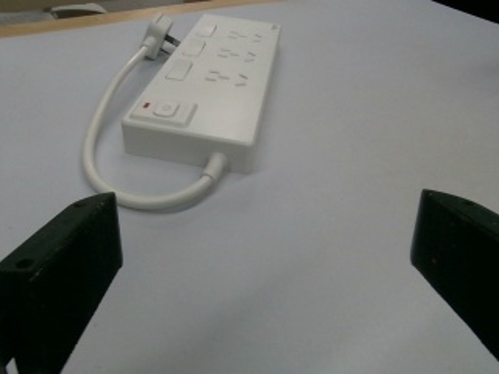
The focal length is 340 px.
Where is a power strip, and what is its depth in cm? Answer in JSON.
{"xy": [194, 116], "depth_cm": 22.3}
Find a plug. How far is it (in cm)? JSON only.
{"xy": [156, 35], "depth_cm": 30.7}
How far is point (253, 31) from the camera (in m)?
0.334
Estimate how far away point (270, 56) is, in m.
0.297
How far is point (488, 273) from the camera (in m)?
0.073
